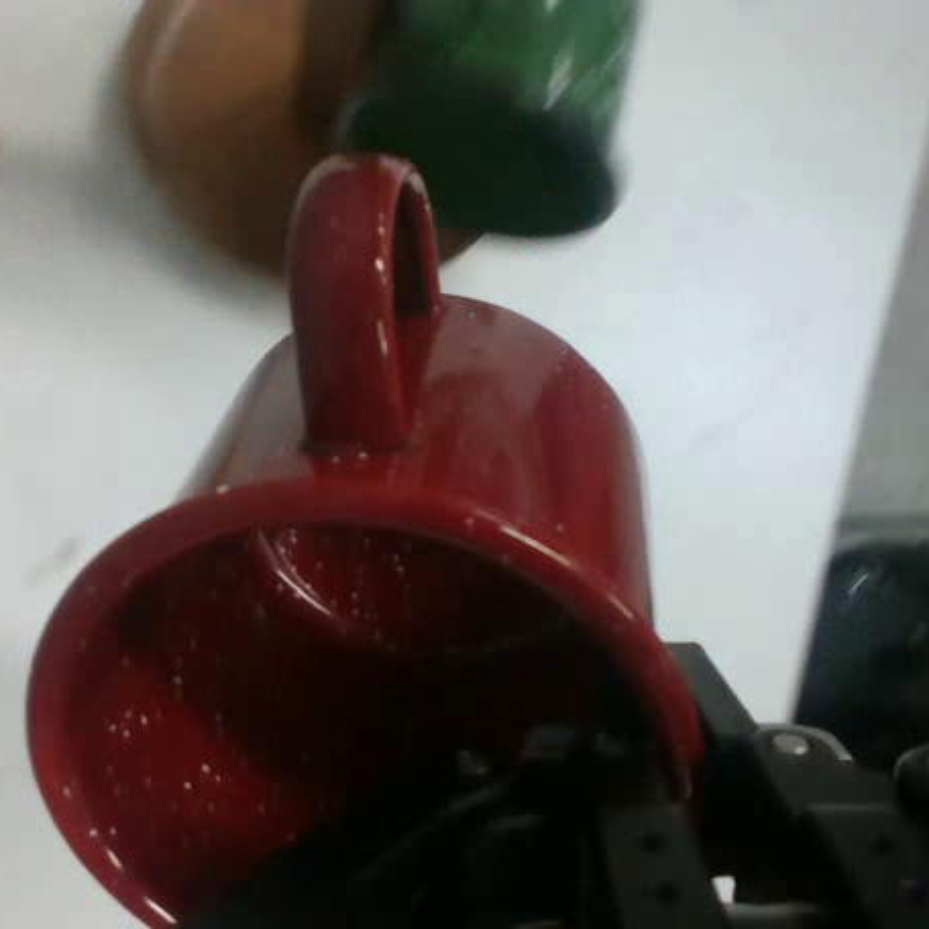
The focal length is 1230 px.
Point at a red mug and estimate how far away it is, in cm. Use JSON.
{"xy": [396, 569], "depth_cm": 21.9}
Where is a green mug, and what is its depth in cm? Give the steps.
Location: (496, 92)
Edges: (341, 118), (616, 118)
Apparent size = 616 - 341 = 275 px
Real size ~ 7.9 cm
Depth = focal length * real size / apparent size = 1230 * 7.9 / 275 = 35.3 cm
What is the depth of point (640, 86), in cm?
49.0
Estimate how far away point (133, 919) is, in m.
0.425
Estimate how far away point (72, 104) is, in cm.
45.2
